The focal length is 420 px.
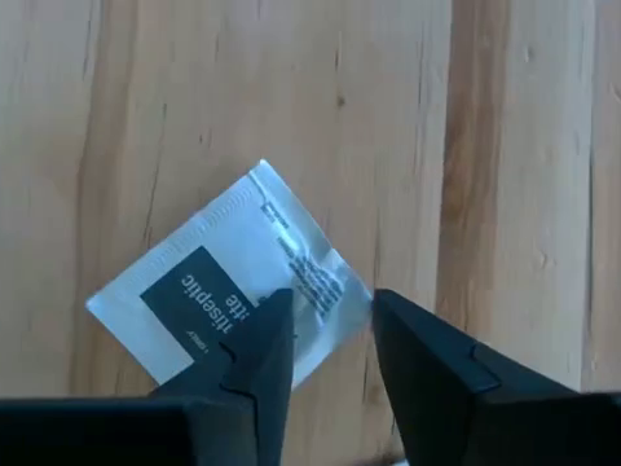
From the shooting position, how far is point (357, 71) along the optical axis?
4.13 inches

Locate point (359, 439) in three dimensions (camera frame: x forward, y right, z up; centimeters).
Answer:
(10.2, 1.2, -5.0)

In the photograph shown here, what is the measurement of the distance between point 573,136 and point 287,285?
0.08 meters

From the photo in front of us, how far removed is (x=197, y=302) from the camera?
0.10 m

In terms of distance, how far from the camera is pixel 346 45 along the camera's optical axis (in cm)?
10.5

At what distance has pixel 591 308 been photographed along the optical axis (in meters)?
0.11

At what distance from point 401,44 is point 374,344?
0.247 ft

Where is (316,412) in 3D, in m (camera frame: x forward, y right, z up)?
(0.101, 0.001, -0.043)

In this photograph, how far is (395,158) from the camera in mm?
105

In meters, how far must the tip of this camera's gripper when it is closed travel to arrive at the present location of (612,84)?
0.09

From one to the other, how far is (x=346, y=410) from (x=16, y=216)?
0.297 feet

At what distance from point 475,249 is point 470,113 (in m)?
0.04

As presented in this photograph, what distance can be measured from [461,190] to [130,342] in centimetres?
8.8

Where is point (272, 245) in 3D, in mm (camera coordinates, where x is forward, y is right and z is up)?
(100, -9, -3)

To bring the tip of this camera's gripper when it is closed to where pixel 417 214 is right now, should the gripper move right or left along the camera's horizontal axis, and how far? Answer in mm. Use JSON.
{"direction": "right", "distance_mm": 19}

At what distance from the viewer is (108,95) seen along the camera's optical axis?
98mm

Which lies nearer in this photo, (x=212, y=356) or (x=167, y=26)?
(x=212, y=356)

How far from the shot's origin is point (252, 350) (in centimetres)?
7.1

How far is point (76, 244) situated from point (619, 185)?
13.7 cm

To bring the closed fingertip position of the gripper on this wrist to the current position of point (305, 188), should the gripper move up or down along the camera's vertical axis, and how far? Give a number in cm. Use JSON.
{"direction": "up", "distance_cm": 3.0}

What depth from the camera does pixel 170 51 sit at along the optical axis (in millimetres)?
100

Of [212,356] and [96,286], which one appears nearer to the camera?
[212,356]

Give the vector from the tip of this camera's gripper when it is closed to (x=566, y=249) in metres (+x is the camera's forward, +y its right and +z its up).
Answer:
(0.000, 0.058, 0.015)

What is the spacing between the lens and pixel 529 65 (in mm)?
110
